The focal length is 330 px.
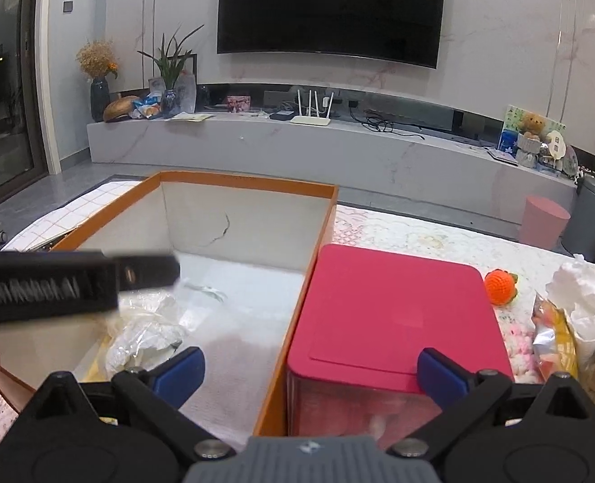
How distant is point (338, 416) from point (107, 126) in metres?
2.317

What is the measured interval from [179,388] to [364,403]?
0.298 feet

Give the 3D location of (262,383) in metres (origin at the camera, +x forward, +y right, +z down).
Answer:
(0.251, -0.028, 0.111)

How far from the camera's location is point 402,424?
155mm

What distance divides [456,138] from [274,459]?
184.4 cm

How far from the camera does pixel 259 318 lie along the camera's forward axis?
320 mm

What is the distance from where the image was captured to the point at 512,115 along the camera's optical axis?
1417 mm

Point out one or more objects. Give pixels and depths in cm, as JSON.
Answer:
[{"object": "snack packet", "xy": [551, 336], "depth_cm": 24.1}, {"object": "table", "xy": [431, 237], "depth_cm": 48.0}, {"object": "closed pink box", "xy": [399, 314], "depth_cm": 17.4}, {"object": "orange-rimmed box", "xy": [245, 183], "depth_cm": 34.6}, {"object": "orange knitted ball", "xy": [500, 286], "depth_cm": 33.5}]

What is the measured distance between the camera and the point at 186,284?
360mm

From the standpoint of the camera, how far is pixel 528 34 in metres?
1.181

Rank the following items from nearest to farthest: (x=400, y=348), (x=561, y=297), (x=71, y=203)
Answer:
(x=400, y=348), (x=561, y=297), (x=71, y=203)

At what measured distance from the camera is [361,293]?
7.38 inches

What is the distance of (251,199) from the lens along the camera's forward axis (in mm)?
352

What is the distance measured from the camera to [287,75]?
1.698 m

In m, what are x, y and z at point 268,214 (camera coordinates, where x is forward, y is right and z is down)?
(0.356, -0.030, -0.028)

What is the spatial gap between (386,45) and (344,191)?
0.771 meters

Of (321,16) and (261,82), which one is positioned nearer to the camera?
(321,16)

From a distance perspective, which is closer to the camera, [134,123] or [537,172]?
[537,172]
